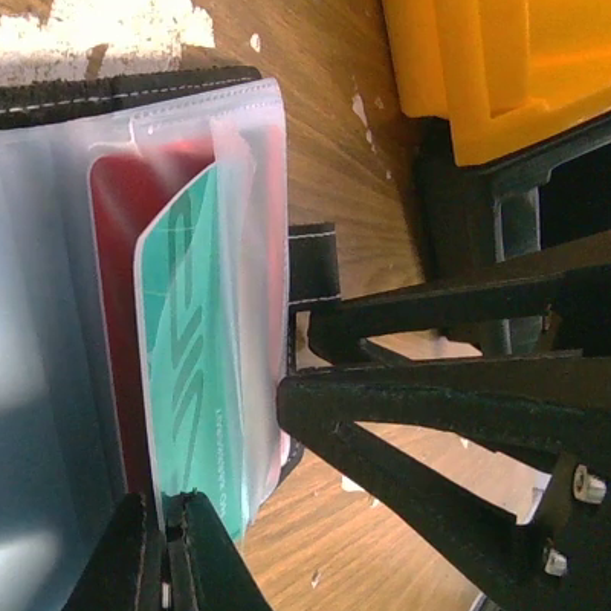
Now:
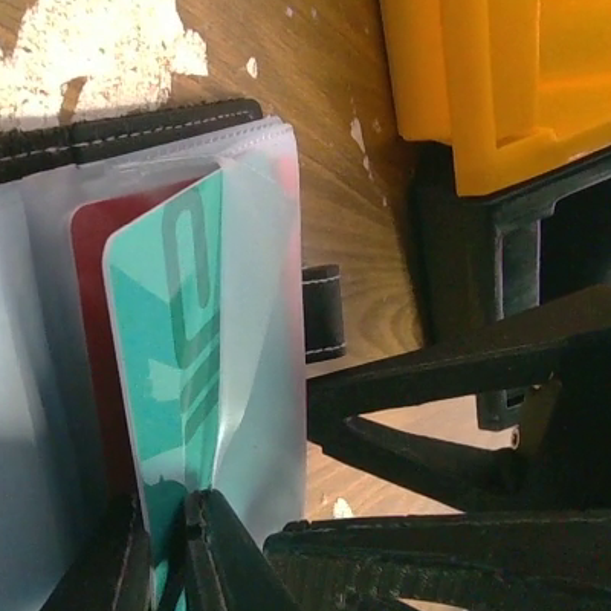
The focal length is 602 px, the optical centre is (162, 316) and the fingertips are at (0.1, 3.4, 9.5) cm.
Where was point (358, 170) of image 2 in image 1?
[360, 142]
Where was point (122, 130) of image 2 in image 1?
[154, 85]
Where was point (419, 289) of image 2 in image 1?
[425, 261]
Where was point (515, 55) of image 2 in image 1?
[504, 32]
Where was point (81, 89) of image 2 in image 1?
[104, 54]
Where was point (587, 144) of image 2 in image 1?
[580, 113]
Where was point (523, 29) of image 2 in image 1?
[509, 8]
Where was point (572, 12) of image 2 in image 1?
out of view
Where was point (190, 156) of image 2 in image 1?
[195, 110]
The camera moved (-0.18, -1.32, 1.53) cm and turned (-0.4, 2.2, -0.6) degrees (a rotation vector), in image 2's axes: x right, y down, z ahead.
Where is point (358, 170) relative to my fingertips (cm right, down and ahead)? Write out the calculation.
Same point in image 1: (360, 142)
Lens distortion: small
Corrected for the turn = (360, 142) rotated by (0.4, -2.2, 0.6) degrees = (337, 141)
Parallax in y = 141 - 170 = -29 px
Pixels from centre = 141 - 316 = -175 px
Depth = (focal length · move down - pixels from centre · move ahead) / parallax = (602 · (-1.32) - (-175) · 1.53) / (-29) = (-794.64 - (-267.75)) / (-29) = -526.89 / (-29) = 18.2 cm
Right of the camera = (x - centre x) · depth / focal length = (358 - 162) · 18.2 / 602 = 5.9 cm
Down from the camera = (y - centre y) · depth / focal length = (170 - 316) · 18.2 / 602 = -4.4 cm
Offset = (right, down, depth) - fingertips = (5.9, -4.4, 18.2) - (0.1, 3.4, 9.5) = (5.8, -7.8, 8.7) cm
Between the fingers? no
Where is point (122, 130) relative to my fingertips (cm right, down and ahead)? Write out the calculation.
Same point in image 1: (154, 85)
Lens distortion: small
Corrected for the turn = (154, 85) rotated by (0.4, -2.2, 0.6) degrees = (133, 80)
Parallax in y = 80 - 130 = -50 px
Pixels from centre = 80 - 316 = -236 px
Depth = (focal length · move down - pixels from centre · move ahead) / parallax = (602 · (-1.32) - (-236) · 1.53) / (-50) = (-794.64 - (-361.08)) / (-50) = -433.56 / (-50) = 8.7 cm
Right of the camera = (x - centre x) · depth / focal length = (122 - 162) · 8.7 / 602 = -0.6 cm
Down from the camera = (y - centre y) · depth / focal length = (130 - 316) · 8.7 / 602 = -2.7 cm
Offset = (right, down, depth) - fingertips = (-0.6, -2.7, 8.7) - (0.1, 3.4, 9.5) = (-0.7, -6.1, -0.8) cm
Between the fingers? no
